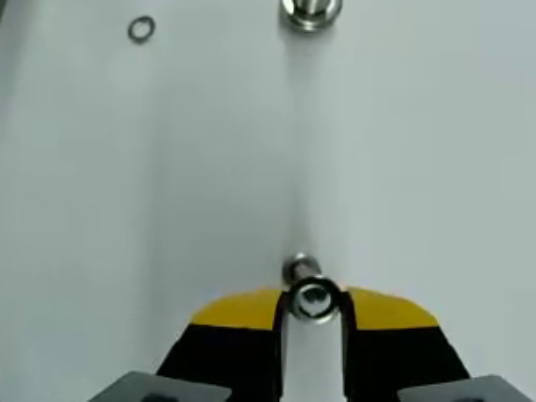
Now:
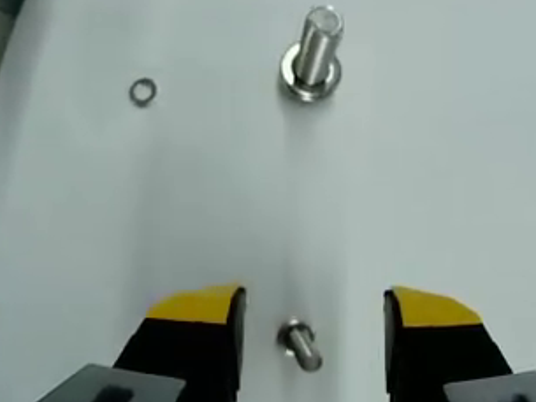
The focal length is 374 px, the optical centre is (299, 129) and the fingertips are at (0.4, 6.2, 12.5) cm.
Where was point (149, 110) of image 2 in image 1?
[148, 47]
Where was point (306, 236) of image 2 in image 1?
[309, 171]
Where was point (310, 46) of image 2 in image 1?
out of view
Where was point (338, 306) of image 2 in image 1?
[344, 252]
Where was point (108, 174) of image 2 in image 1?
[107, 113]
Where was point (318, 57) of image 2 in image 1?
out of view
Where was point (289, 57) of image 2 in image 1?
out of view
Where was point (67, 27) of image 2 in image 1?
out of view
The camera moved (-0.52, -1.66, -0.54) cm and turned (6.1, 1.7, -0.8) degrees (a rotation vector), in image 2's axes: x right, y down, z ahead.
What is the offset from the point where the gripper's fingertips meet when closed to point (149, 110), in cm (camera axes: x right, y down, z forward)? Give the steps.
Same point in image 1: (148, 47)
Lens distortion: too large to triangulate
Depth by eye: about 21.4 cm
Right of the camera: about -9.1 cm
Down from the camera: about -1.2 cm
From the fingertips = (right, down, depth) - fingertips = (-9.1, -1.2, 21.4) - (0.4, 6.2, 12.5) = (-9.5, -7.4, 8.9) cm
Is that point where the fingertips would close? no
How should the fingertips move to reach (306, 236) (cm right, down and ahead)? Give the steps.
Same point in image 1: (309, 171)
Lens distortion: too large to triangulate
Depth by eye: about 20.2 cm
Right of the camera = (x - centre x) * depth / focal length = (306 - 299) * 20.2 / 374 = 0.4 cm
Down from the camera = (y - centre y) * depth / focal length = (236 - 129) * 20.2 / 374 = 5.8 cm
From the fingertips = (right, down, depth) - fingertips = (0.4, 5.8, 20.2) - (0.4, 6.2, 12.5) = (0.0, -0.4, 7.7) cm
Is that point where the fingertips would close? no
